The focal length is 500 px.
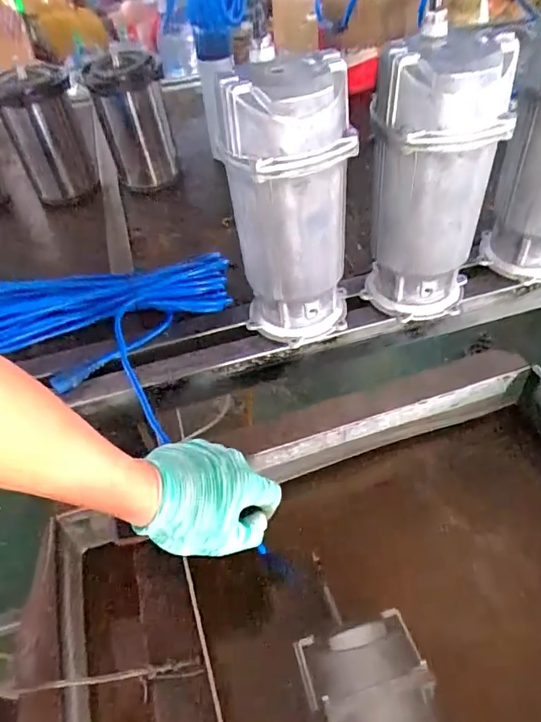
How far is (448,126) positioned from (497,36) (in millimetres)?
93

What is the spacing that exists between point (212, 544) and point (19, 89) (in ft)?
2.88

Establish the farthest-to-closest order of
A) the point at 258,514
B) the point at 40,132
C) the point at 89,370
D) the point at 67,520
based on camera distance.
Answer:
1. the point at 40,132
2. the point at 89,370
3. the point at 67,520
4. the point at 258,514

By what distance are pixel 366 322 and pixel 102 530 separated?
15.70 inches

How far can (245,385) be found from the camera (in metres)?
0.67

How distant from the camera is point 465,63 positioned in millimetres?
470

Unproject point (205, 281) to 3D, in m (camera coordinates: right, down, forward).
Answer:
(-0.089, -0.109, 0.690)

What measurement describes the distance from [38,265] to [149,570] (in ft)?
2.36

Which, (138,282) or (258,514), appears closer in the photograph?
(258,514)

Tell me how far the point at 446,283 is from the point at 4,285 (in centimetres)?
59.1

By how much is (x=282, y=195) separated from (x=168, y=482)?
29.4 cm

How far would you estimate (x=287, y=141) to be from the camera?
0.46m

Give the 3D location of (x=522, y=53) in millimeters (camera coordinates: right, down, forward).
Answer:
(255, -310, 507)

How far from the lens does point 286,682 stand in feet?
1.79

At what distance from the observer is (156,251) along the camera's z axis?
111.1 cm

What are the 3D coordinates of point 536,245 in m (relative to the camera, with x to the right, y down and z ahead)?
(0.347, -0.151, 0.655)

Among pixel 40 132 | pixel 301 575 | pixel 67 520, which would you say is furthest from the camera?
pixel 40 132

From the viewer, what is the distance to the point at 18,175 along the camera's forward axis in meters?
0.92

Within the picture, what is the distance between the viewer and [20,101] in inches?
33.52

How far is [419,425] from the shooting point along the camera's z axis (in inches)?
23.73

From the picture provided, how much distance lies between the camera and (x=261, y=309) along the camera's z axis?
66.0cm

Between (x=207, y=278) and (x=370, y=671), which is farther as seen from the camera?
(x=207, y=278)

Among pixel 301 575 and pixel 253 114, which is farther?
pixel 301 575
